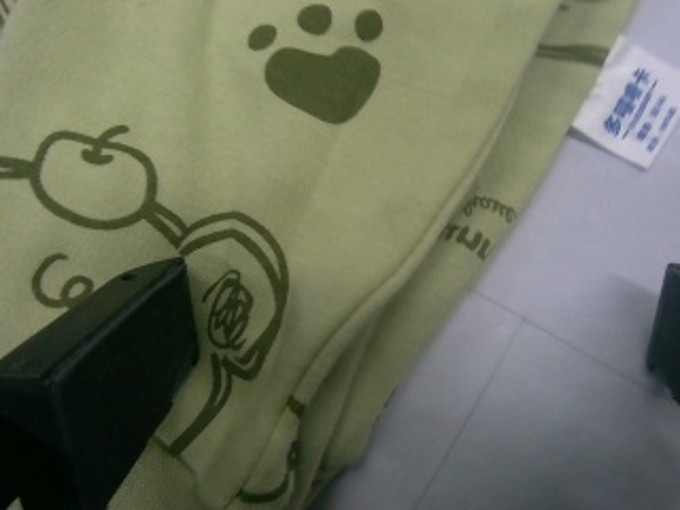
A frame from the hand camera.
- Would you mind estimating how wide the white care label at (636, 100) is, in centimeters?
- I'd put it at 2.0 centimeters.
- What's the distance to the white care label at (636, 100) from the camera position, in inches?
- Its depth is about 4.2 inches.
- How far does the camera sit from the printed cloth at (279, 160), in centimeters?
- Approximately 9.2 centimeters.
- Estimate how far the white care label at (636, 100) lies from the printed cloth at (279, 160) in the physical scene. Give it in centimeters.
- That's roughly 8.4 centimeters.
